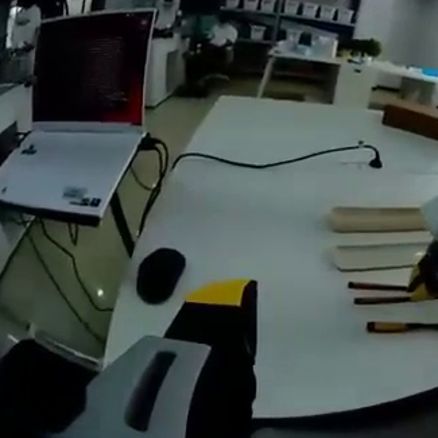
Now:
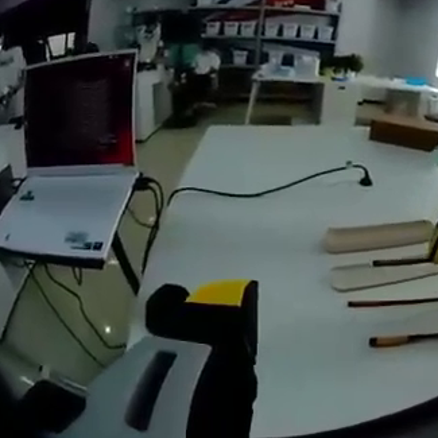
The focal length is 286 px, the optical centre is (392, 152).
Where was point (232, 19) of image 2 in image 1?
out of view
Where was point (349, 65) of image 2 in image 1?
[367, 49]
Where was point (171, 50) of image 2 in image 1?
[189, 20]
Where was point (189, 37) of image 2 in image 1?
[208, 8]
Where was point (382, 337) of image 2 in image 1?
[380, 322]
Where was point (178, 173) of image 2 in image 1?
[185, 138]
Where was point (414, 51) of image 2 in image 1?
[432, 42]
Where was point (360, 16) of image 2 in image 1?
[382, 2]
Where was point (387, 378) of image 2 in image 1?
[381, 365]
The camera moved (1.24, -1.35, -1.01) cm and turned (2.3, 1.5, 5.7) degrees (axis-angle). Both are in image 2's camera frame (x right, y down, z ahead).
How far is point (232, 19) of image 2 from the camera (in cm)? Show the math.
In image 1: out of view, so can't triangulate
Depth ≈ 463.6 cm
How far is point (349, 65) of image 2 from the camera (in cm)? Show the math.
In image 1: (367, 49)
Lens distortion: too large to triangulate
Depth ≈ 355.0 cm
